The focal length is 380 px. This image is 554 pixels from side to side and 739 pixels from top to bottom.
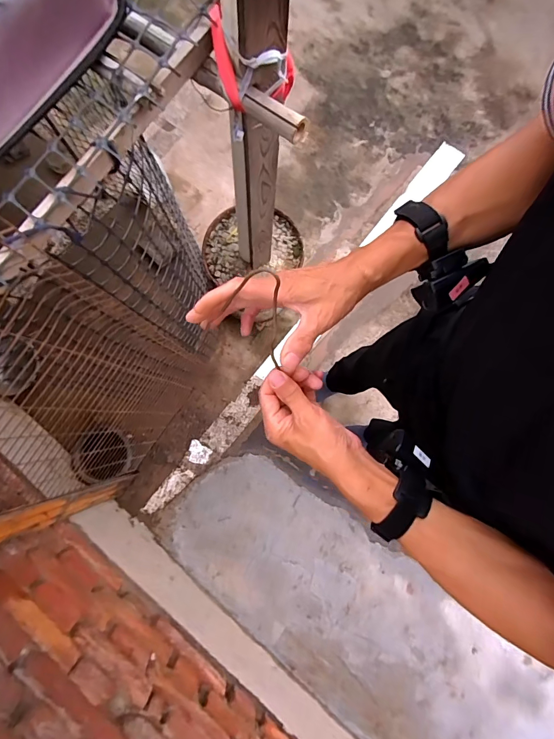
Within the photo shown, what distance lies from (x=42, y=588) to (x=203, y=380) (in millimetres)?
741

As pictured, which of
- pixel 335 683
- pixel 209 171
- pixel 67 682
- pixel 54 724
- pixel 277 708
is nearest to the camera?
pixel 54 724

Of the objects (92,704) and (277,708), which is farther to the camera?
(277,708)

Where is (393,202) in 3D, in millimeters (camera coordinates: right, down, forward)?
(432, -637, 1433)

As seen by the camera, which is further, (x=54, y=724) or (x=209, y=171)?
(x=209, y=171)

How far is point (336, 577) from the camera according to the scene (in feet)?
4.169

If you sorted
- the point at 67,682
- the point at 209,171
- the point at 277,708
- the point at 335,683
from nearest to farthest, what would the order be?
the point at 67,682, the point at 277,708, the point at 335,683, the point at 209,171

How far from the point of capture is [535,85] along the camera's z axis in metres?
1.551

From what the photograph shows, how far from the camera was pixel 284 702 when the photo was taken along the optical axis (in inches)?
42.61

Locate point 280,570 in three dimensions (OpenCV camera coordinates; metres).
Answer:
(0.006, 0.648, 1.271)

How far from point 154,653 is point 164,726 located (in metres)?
0.153

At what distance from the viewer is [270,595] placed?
4.131 feet

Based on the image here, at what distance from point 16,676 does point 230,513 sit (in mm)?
727

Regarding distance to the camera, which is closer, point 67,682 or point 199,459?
point 67,682

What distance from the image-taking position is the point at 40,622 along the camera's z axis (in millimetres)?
734

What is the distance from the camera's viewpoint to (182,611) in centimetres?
107.8

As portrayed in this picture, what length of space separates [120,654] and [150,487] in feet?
1.824

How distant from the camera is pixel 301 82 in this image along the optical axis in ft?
4.890

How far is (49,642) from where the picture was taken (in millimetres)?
712

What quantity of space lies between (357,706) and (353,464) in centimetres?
130.2

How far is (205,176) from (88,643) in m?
1.494

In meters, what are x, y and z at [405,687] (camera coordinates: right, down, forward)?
(0.393, 0.983, 1.251)

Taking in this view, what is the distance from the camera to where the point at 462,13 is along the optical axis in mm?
1586
